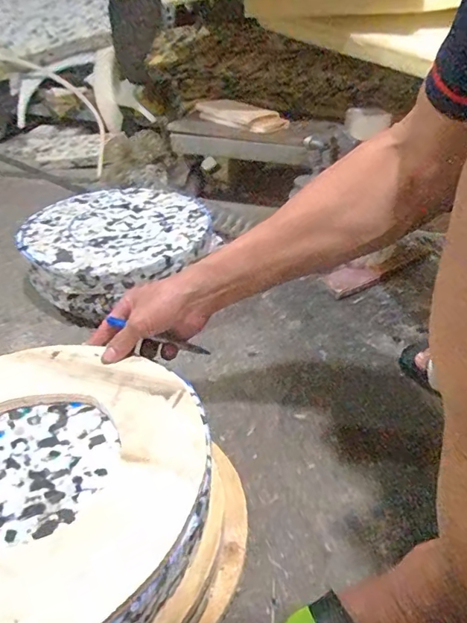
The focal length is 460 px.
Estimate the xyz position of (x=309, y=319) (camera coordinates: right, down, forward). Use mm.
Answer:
(125, 13, 758)

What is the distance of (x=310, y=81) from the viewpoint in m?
1.089

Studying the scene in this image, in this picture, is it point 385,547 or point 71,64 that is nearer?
point 385,547

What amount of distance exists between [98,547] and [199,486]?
83mm

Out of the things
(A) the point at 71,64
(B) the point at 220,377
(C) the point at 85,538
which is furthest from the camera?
(A) the point at 71,64

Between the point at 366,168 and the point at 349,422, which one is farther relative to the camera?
the point at 349,422

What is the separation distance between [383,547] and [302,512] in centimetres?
8.3

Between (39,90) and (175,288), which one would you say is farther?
(39,90)

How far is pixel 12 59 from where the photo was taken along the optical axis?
1426mm

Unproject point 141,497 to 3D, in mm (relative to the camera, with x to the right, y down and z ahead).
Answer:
(-71, 144, 361)

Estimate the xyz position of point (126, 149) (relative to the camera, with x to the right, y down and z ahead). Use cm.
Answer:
(-28.7, -43.7, 123.1)

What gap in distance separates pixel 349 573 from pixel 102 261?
1.648 feet

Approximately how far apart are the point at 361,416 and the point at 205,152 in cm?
70.2

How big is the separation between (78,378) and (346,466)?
0.316 metres

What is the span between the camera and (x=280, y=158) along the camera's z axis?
1.014 metres

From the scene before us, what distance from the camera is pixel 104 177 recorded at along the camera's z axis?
50.23 inches

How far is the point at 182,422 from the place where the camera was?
1.388 ft

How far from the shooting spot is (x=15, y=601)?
29.3 centimetres

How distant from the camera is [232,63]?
1115 millimetres

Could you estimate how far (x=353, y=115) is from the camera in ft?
3.203

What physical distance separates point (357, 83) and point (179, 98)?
467mm

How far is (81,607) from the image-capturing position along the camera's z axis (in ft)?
0.954

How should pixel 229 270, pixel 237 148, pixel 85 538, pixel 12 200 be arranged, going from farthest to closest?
pixel 12 200
pixel 237 148
pixel 229 270
pixel 85 538
